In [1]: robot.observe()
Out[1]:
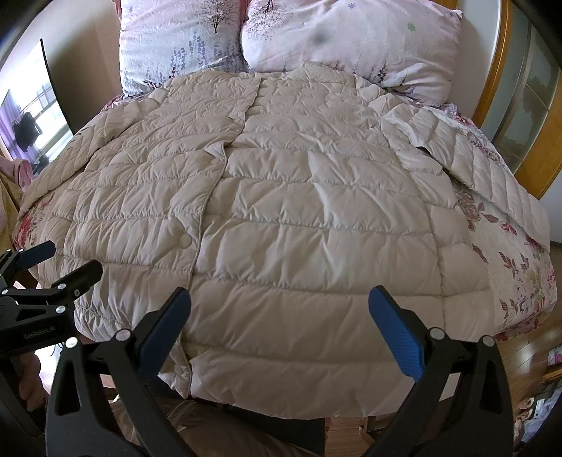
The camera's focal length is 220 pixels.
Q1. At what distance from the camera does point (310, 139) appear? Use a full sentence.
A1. Relative to the camera, point (310, 139) sits at a depth of 8.2in.

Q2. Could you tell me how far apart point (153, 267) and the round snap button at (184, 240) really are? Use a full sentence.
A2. The round snap button at (184, 240) lies at a distance from point (153, 267) of about 1.2in.

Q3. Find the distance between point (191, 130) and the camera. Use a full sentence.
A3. The estimated depth of point (191, 130) from the camera is 9.1in.

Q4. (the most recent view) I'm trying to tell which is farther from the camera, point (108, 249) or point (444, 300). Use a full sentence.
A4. Seen from the camera, of point (108, 249) and point (444, 300) the further one is point (108, 249).

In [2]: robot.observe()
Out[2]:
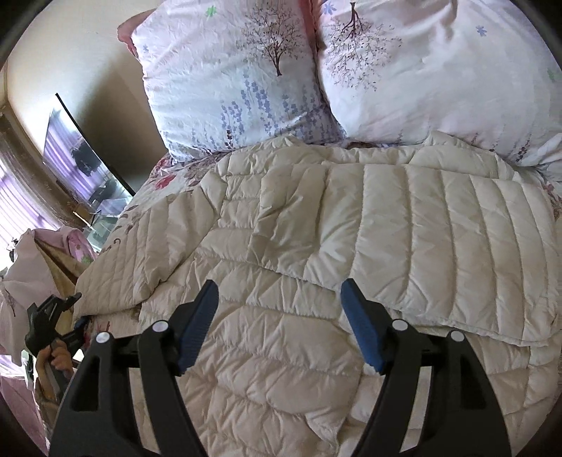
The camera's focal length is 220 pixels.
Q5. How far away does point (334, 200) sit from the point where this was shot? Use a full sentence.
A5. Looking through the camera, point (334, 200) is about 8.1in away.

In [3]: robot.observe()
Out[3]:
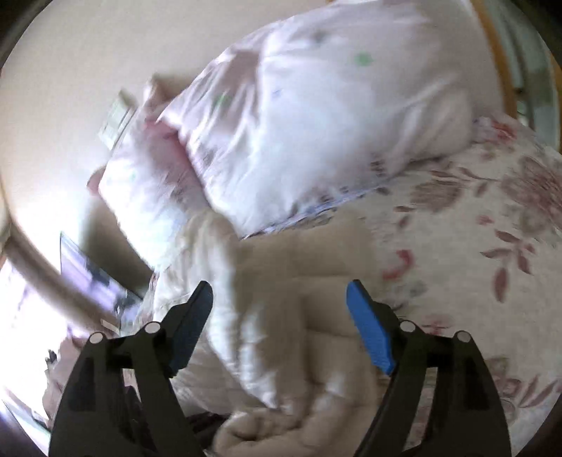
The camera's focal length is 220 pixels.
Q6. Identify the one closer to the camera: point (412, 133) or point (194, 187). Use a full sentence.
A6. Checking point (412, 133) against point (194, 187), the one with less depth is point (412, 133).

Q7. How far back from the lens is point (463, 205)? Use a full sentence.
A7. The distance between the lens and point (463, 205) is 7.7in.

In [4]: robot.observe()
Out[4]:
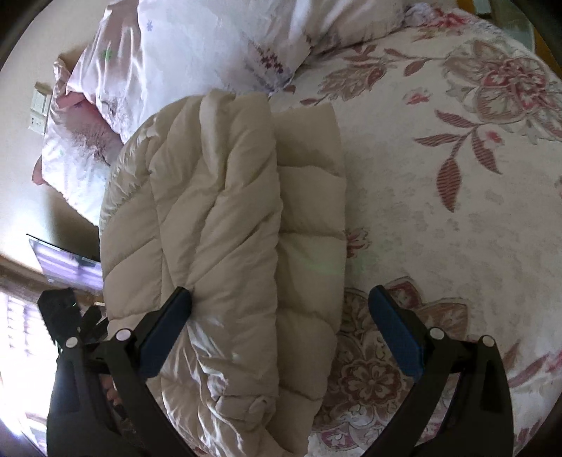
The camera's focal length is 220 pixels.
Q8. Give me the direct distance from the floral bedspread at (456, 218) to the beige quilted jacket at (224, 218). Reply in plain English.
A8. Straight-line distance, the floral bedspread at (456, 218) to the beige quilted jacket at (224, 218): 5.0in.

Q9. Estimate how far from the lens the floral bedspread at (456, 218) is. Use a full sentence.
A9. From the lens, the floral bedspread at (456, 218) is about 3.8in away.

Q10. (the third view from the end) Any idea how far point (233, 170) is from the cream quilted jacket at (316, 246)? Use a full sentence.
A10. distance from point (233, 170) to the cream quilted jacket at (316, 246) is roughly 6.8in

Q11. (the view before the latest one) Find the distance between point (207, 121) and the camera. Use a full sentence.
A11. The depth of point (207, 121) is 12.4in.

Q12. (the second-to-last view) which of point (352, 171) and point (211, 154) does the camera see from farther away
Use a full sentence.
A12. Ranking point (352, 171) and point (211, 154) by depth, the farther comes out as point (211, 154).

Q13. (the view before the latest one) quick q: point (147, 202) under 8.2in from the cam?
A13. No.

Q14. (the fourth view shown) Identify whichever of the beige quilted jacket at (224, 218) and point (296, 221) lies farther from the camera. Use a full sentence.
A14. Ranking the beige quilted jacket at (224, 218) and point (296, 221) by depth, the farther comes out as point (296, 221).

